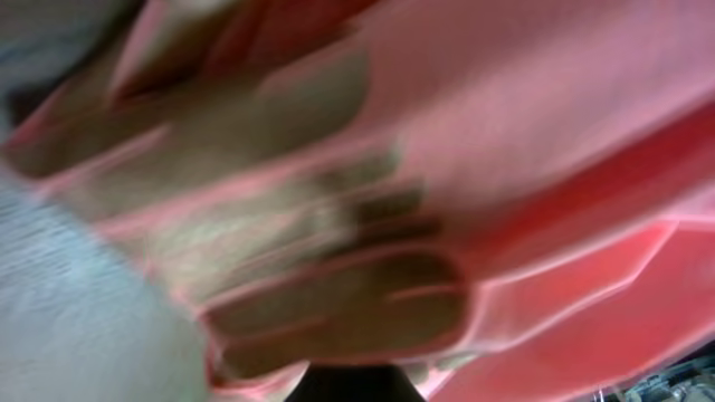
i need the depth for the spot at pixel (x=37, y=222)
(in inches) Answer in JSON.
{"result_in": 3.2}

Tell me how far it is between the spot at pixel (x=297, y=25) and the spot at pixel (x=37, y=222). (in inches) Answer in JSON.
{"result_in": 2.9}

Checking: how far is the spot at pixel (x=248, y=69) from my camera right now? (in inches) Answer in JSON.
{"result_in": 2.6}

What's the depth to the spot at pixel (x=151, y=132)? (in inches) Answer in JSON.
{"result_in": 2.7}

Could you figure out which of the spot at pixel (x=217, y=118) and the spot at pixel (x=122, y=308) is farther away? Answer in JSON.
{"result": "spot at pixel (x=122, y=308)"}

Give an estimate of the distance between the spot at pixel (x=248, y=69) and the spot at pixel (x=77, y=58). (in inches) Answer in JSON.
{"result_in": 1.1}

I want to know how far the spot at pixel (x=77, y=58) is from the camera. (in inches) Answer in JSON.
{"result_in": 2.4}

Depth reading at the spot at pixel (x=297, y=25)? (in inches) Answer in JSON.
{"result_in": 2.5}

